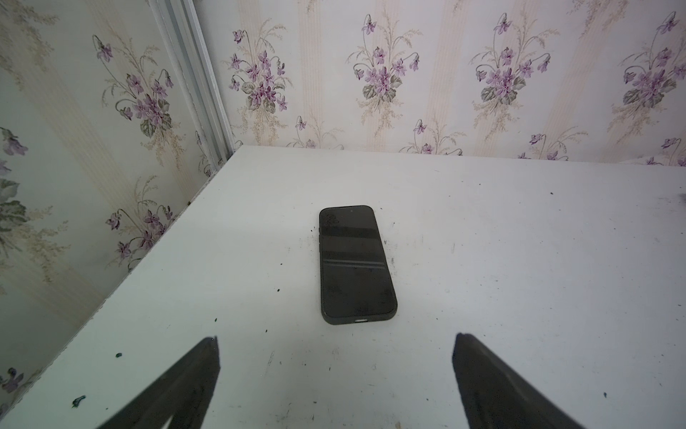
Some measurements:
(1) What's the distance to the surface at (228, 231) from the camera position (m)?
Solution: 0.319 m
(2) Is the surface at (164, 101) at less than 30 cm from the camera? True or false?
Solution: false
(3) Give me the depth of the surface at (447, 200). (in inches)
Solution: 14.2 in
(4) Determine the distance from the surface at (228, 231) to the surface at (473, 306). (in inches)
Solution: 11.7 in
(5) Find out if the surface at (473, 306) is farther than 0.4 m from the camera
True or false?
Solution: false
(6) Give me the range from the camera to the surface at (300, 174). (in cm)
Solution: 41.8 cm
